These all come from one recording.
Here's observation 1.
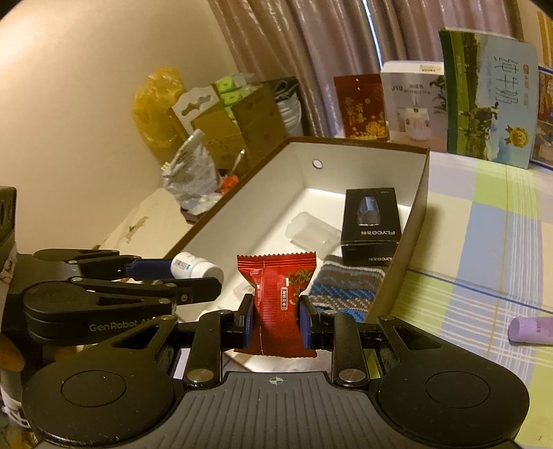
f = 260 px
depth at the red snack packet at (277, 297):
127 mm
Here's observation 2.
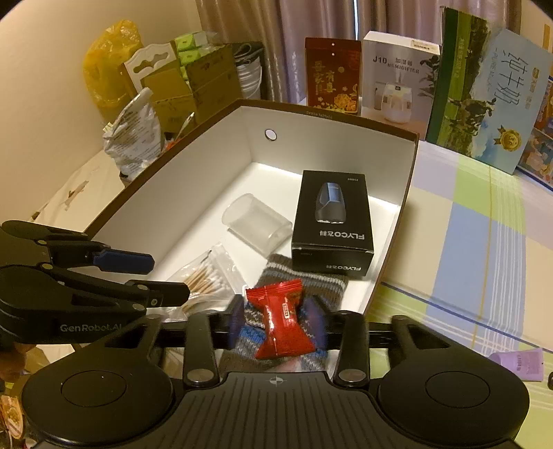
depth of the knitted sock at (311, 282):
252 mm
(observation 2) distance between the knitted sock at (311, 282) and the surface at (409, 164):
173 mm
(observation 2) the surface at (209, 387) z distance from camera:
54 mm
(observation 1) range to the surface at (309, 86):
1348 mm
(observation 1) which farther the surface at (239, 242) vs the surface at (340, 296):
The surface at (239, 242)
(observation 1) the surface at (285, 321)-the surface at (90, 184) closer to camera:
The surface at (285, 321)
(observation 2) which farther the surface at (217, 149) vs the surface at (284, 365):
The surface at (217, 149)
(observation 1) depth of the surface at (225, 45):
1421 mm
